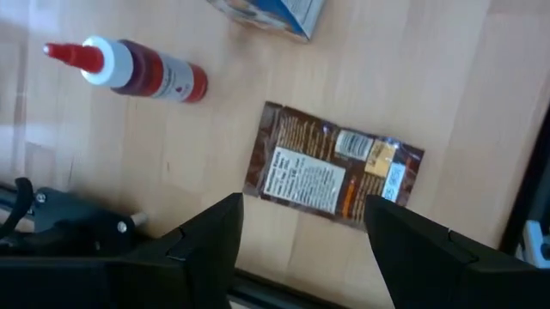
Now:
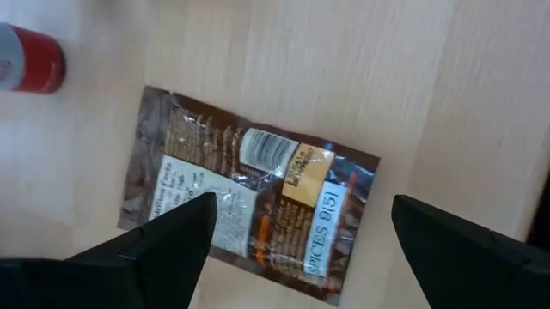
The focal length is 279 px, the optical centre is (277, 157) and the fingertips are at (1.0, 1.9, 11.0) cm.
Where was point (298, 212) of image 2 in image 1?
[375, 181]
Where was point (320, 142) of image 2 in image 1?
[387, 140]
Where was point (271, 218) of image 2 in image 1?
[356, 185]
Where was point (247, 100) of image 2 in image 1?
[336, 113]
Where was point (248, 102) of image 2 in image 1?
[336, 114]
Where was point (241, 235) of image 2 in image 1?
[332, 196]
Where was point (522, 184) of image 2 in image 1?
[509, 168]
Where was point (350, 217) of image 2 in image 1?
[407, 183]
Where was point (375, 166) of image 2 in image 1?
[421, 155]
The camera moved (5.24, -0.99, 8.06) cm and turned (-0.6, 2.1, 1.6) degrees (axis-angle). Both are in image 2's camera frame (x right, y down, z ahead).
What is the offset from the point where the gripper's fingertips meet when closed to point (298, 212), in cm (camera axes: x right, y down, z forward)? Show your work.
In image 1: (375, 181)
Lens distortion: small
Corrected for the turn = (375, 181) rotated by (0.6, -2.1, -1.6) degrees = (364, 175)
Parallax in x = 364 - 298 = 66 px
Pixels from centre = 364 - 277 = 87 px
Depth = (focal length * move right - pixels from centre * move ahead) / parallax = (279 * 5.24 - 87 * 8.06) / 66 = (1461.96 - 701.22) / 66 = 760.74 / 66 = 11.5 cm
Right of the camera = (x - centre x) * depth / focal length = (298 - 277) * 11.5 / 279 = 0.9 cm
Down from the camera = (y - centre y) * depth / focal length = (212 - 157) * 11.5 / 279 = 2.3 cm
Offset = (right, down, depth) - fingertips = (0.9, 2.3, 11.5) - (1.0, 1.9, 11.0) = (-0.1, 0.4, 0.5) cm
Is that point where the fingertips would close? yes
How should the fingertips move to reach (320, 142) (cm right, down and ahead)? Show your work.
In image 1: (387, 140)
Lens distortion: small
Corrected for the turn = (387, 140) rotated by (0.6, -2.1, -1.6) degrees = (375, 134)
Parallax in x = 375 - 320 = 55 px
Pixels from centre = 375 - 277 = 98 px
Depth = (focal length * move right - pixels from centre * move ahead) / parallax = (279 * 5.24 - 98 * 8.06) / 55 = (1461.96 - 789.88) / 55 = 672.08 / 55 = 12.2 cm
Right of the camera = (x - centre x) * depth / focal length = (320 - 277) * 12.2 / 279 = 1.9 cm
Down from the camera = (y - centre y) * depth / focal length = (142 - 157) * 12.2 / 279 = -0.7 cm
Offset = (right, down, depth) - fingertips = (1.9, -0.7, 12.2) - (1.0, 1.9, 11.0) = (0.9, -2.6, 1.2) cm
Is that point where the fingertips would close? no
